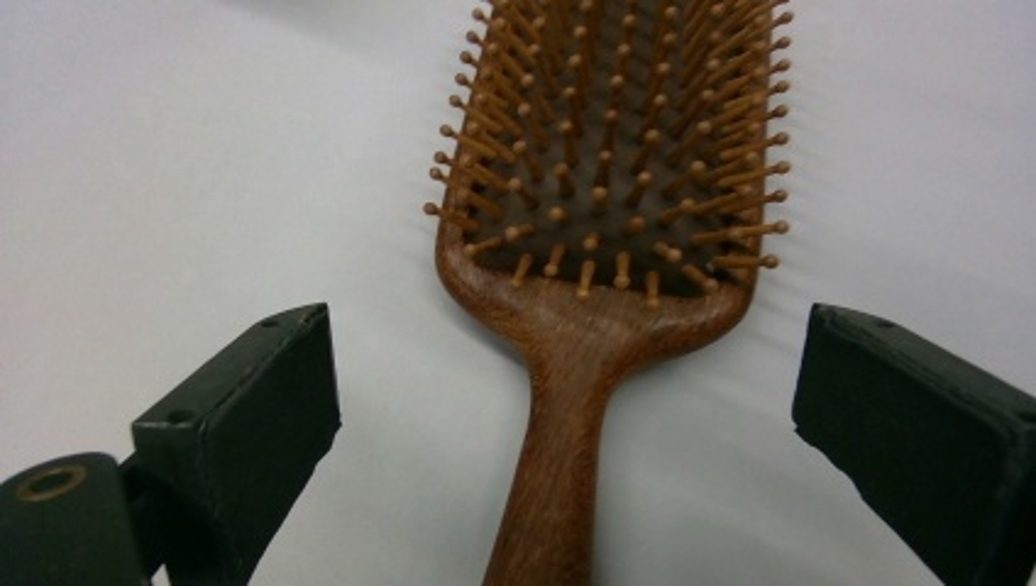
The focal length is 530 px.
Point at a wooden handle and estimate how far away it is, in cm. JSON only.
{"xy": [546, 538], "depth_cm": 11.7}
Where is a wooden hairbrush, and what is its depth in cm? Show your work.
Pixel: (602, 225)
Edge pixels: (449, 289), (752, 294)
Apparent span = √((752 − 449)² + (294 − 289)²) = 303 px
Actual span ≈ 7.6 cm
Depth = focal length × actual span ÷ apparent span = 530 × 7.6 ÷ 303 = 13.3 cm
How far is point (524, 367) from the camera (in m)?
0.144
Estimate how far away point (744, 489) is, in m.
0.130
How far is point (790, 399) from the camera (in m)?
0.136
